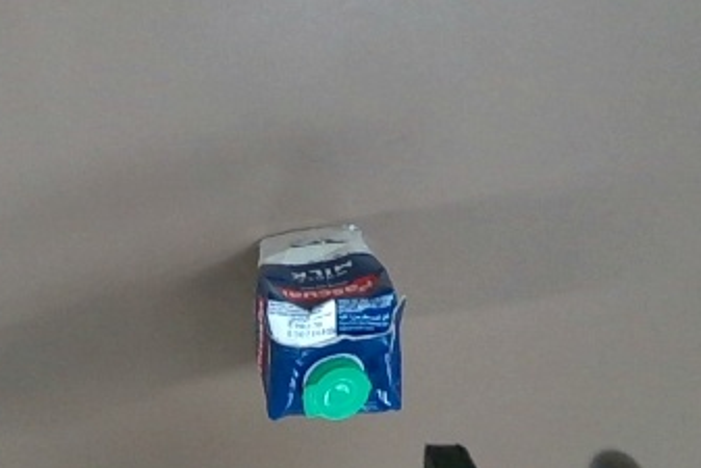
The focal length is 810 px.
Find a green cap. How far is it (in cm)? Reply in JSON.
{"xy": [340, 387], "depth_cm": 39.9}
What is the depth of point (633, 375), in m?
0.60
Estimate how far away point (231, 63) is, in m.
0.58
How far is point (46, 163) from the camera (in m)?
0.60
